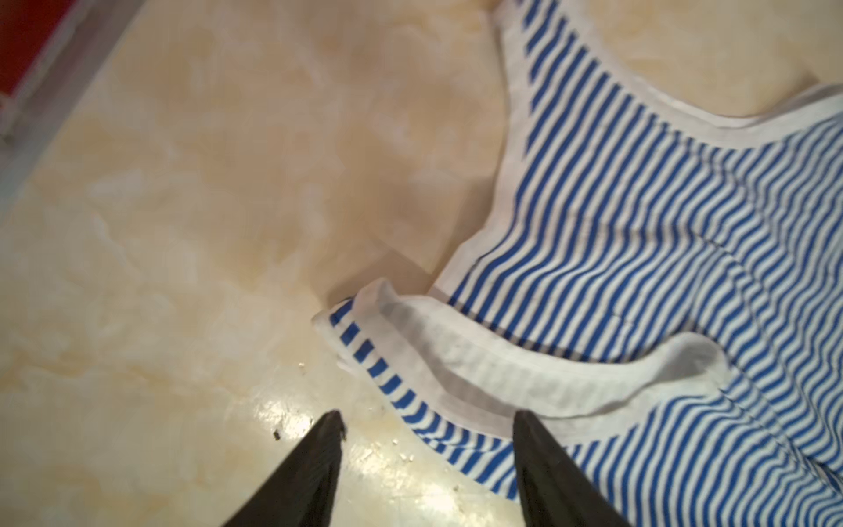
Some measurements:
**By how much should the gripper move forward to bring its tips level with the striped cloth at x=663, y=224?
A) 4.4 in
B) 1.5 in
C) 2.6 in**
A) 4.4 in

**Is the striped cloth leftwards compared to the claw?
A) Yes
B) No**
B) No

**Measure how far the striped cloth sits above or below the gripper's centerline in the wrist view.
A) up 0.9 in
B) down 0.9 in**
A) up 0.9 in

